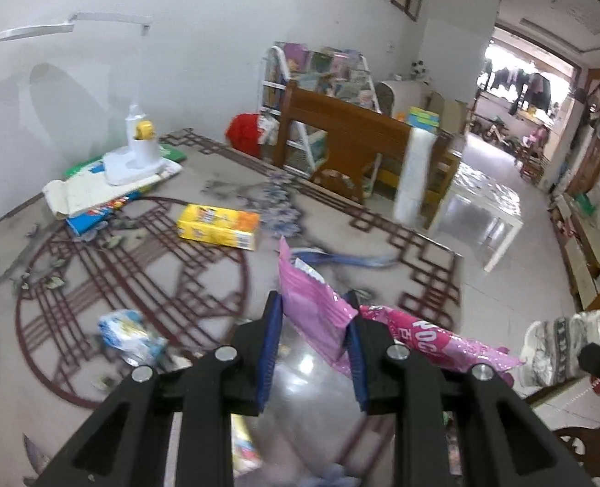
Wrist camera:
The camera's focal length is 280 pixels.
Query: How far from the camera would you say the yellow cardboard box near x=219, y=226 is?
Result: 0.445 meters
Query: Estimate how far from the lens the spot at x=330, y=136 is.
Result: 0.629 meters
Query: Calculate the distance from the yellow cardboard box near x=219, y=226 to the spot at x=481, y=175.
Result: 2.040 meters
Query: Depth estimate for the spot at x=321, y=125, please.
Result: 0.630 meters
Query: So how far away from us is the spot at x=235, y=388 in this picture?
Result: 0.070 meters
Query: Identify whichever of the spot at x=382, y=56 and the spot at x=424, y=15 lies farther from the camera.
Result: The spot at x=424, y=15
